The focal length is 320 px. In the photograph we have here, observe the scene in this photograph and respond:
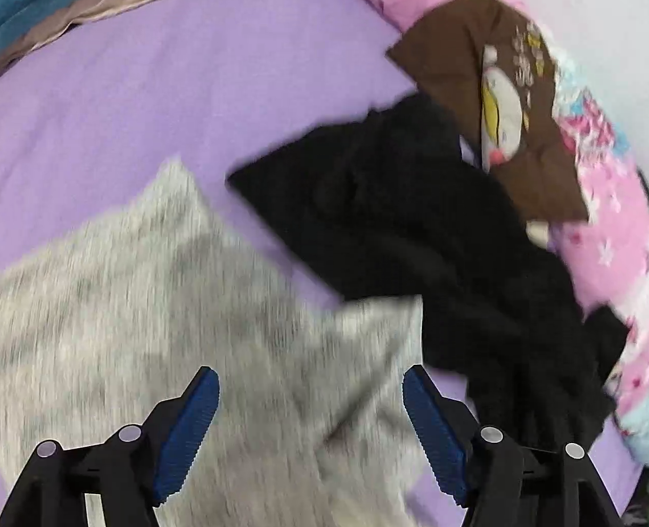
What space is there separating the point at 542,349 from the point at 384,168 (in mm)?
280

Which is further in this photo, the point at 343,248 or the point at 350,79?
the point at 350,79

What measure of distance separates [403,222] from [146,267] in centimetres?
24.3

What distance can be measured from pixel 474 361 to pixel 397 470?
169 mm

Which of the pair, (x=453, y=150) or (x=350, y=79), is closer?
(x=453, y=150)

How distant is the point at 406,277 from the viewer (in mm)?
308

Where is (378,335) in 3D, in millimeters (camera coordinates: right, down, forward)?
(43, 57, 247)

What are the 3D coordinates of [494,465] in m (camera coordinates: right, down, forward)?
(0.043, 0.048, 0.058)

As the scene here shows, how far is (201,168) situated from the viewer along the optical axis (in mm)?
291

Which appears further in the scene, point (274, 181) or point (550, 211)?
point (550, 211)

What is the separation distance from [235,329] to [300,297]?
0.205ft

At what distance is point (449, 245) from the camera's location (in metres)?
0.327

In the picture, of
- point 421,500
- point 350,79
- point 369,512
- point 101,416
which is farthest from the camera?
point 350,79

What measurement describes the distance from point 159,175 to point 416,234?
0.264 m

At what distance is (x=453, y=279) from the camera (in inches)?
12.75

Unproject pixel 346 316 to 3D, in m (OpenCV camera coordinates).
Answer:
(0.018, 0.043, 0.256)

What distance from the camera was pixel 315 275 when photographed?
29.6 centimetres

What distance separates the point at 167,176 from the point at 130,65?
203mm

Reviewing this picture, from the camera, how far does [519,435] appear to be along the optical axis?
291mm

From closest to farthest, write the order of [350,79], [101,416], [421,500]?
[101,416] < [421,500] < [350,79]

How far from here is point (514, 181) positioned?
401 millimetres

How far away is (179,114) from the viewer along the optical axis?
0.296m

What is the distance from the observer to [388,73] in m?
0.416
